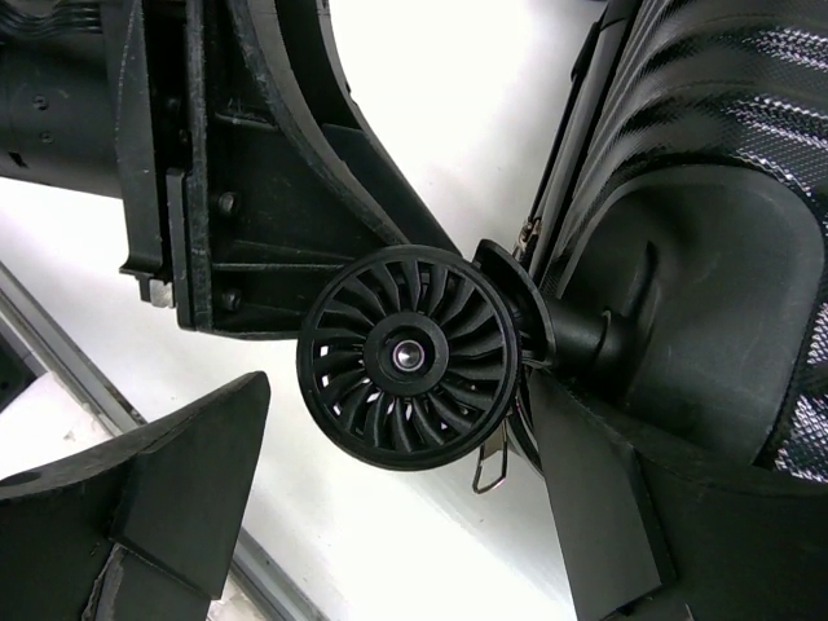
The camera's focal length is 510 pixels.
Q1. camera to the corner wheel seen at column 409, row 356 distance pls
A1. 12.7cm

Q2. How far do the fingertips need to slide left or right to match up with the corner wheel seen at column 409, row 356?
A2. right by 0.3cm

